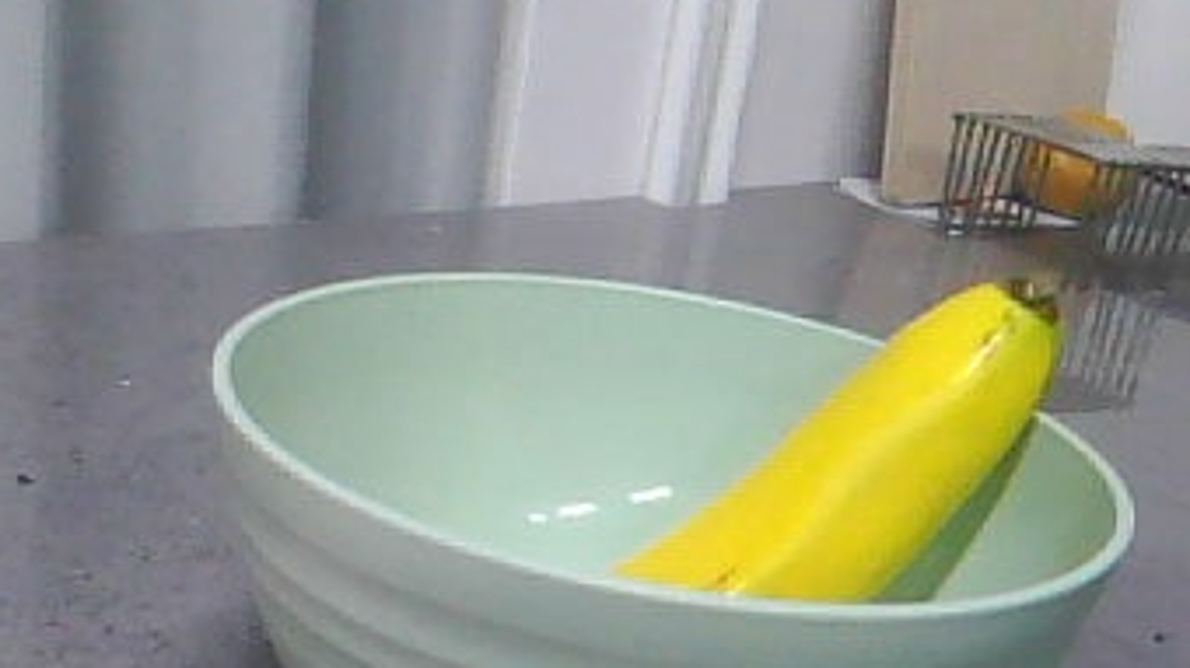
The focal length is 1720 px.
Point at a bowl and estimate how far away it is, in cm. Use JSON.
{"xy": [460, 445], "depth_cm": 45.7}
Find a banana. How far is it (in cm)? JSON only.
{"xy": [831, 515], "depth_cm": 39.3}
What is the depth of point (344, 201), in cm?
86.4
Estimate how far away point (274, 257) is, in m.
0.761
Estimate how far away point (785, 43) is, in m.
1.048
